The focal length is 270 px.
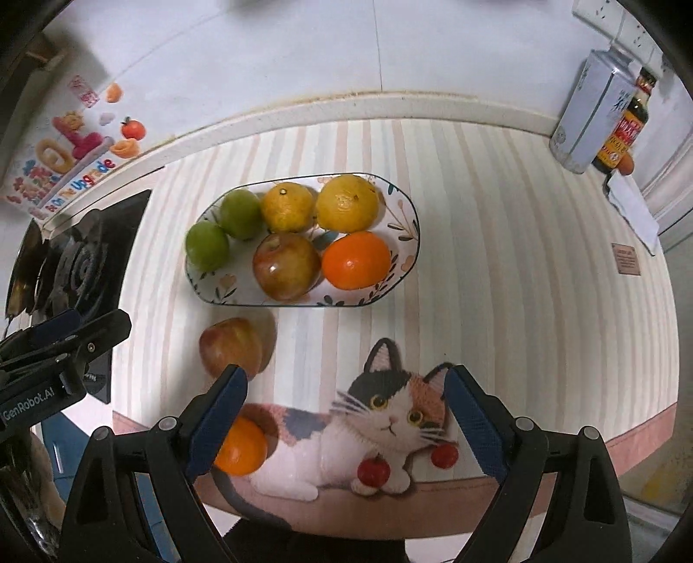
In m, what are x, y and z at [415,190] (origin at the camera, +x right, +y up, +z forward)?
(0.086, 0.126, 0.302)

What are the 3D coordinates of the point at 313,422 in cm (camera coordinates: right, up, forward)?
(-3.1, -12.9, 24.8)

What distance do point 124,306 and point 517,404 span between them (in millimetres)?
557

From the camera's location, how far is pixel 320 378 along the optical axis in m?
0.259

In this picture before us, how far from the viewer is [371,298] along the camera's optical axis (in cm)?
24.6

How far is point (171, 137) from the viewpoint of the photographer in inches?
14.00

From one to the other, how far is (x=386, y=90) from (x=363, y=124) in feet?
0.220

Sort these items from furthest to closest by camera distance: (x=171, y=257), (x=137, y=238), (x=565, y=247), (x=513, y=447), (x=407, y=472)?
(x=137, y=238), (x=171, y=257), (x=565, y=247), (x=407, y=472), (x=513, y=447)

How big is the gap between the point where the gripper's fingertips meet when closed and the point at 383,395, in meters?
0.137

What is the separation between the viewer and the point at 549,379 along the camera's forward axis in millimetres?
219

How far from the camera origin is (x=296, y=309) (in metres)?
0.282

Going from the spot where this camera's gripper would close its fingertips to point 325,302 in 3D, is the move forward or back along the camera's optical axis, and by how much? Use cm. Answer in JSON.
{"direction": "forward", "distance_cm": 12.3}

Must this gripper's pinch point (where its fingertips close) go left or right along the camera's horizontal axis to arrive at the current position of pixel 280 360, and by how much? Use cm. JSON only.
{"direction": "left", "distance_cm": 6.9}

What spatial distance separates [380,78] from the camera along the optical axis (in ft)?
0.932

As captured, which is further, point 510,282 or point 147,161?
point 147,161

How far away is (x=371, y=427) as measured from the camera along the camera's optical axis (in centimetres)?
23.8

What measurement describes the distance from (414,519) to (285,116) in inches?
22.04

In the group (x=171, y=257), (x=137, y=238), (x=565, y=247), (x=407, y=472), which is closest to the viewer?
(x=407, y=472)

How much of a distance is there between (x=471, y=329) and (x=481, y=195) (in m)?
0.170

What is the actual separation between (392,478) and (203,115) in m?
0.571

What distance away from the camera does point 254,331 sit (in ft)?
0.831

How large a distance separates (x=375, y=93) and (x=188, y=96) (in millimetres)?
293

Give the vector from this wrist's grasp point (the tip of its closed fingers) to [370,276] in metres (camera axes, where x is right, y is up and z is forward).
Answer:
(0.020, 0.051, 0.094)

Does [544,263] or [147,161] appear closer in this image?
[544,263]

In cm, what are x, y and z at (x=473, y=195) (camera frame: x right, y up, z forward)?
(15.9, 12.2, 28.9)

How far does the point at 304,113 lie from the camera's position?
1.111 ft

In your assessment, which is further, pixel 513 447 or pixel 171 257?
pixel 171 257
